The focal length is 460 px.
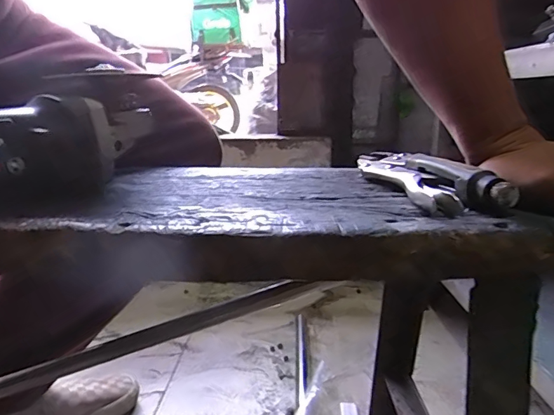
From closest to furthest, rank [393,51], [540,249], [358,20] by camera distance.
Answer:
[540,249], [393,51], [358,20]

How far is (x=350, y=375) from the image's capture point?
0.774 meters

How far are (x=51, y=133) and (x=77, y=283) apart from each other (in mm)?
299

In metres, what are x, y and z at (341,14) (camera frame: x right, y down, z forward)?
(0.162, -0.482, 1.144)

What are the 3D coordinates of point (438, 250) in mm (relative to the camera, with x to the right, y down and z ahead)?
(93, 25, 261)

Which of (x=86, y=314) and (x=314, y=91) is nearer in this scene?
(x=86, y=314)

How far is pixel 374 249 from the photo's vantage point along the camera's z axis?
261mm

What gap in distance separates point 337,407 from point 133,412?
0.313 meters

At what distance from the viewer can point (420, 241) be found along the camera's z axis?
262 millimetres

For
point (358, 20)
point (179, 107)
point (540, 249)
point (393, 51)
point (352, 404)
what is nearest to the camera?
point (540, 249)

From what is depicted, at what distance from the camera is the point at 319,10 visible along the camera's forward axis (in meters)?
1.127

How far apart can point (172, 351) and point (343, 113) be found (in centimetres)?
71.0

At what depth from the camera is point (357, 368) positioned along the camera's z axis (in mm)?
791

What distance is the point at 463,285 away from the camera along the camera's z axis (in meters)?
0.268

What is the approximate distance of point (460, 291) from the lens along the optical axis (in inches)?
10.68

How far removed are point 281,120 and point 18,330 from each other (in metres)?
0.775

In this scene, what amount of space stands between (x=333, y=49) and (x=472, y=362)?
1.012m

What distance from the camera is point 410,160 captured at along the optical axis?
0.383 meters

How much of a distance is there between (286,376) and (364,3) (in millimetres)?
622

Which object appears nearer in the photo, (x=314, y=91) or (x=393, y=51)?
(x=393, y=51)

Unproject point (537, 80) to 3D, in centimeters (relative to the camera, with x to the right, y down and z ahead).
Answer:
(30.6, -15.0, 52.9)

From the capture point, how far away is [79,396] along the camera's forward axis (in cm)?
67.7

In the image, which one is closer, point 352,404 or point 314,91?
point 352,404
